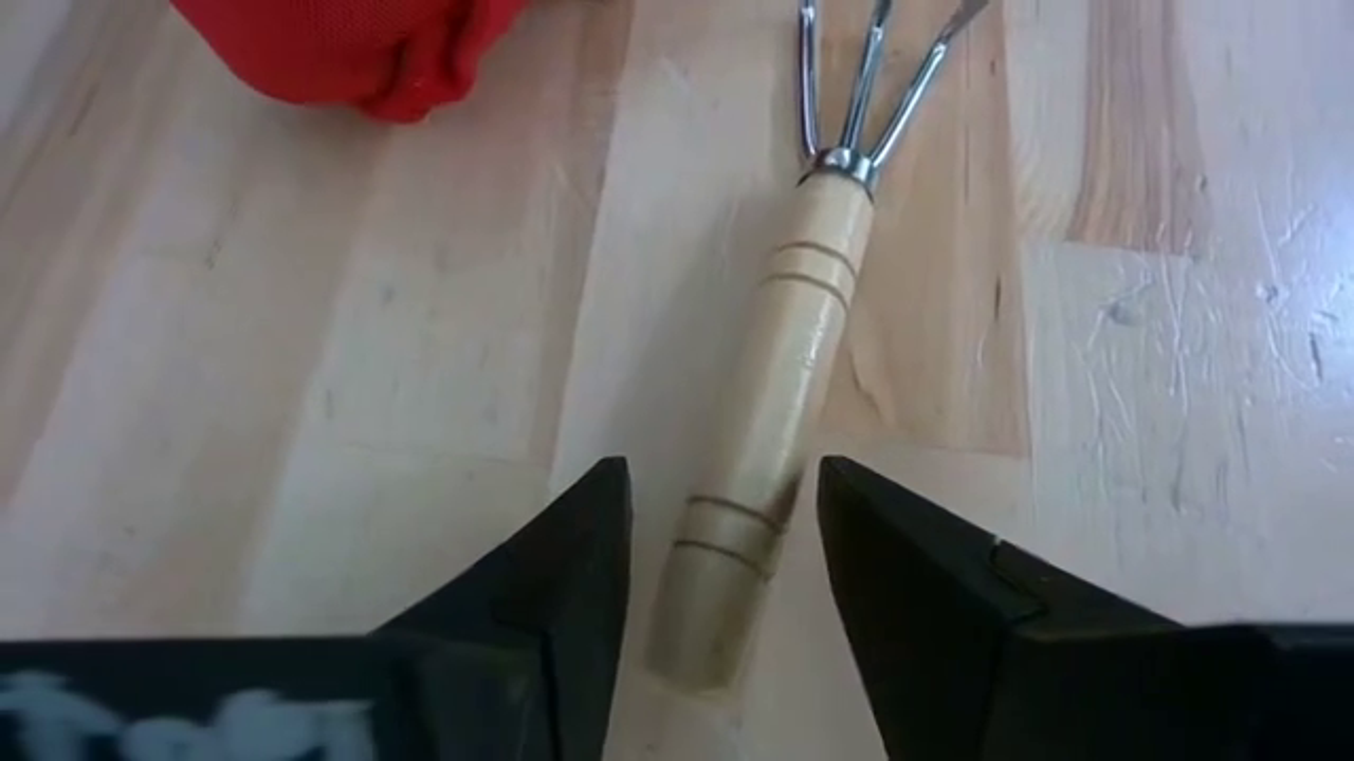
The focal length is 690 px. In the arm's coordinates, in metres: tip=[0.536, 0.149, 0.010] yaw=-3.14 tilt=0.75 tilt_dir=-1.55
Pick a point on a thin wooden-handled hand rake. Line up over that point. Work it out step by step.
Thin wooden-handled hand rake: pixel (788, 318)
Where the gripper would land: (742, 493)
Error right in the image: about 0.009 m
Error up in the image: about 0.030 m
Image right, in the arm's axes = (cos(yaw), sin(yaw)) = (cos(-3.14), sin(-3.14)) = (-1.000, -0.002)
Image up, in the arm's axes = (-sin(yaw), cos(yaw)) = (0.002, -1.000)
Move = error right * image right + error up * image up = 0.009 * (-1.000, -0.002) + 0.030 * (0.002, -1.000) = (-0.009, -0.030) m
Target = tip + move = (0.536, 0.149) + (-0.009, -0.030) = (0.527, 0.119) m
Length of the move = sqrt((-0.009)^2 + (-0.030)^2) = 0.031 m
Lined up to begin with (within 0.02 m)? 0.031 >= 0.02, so no
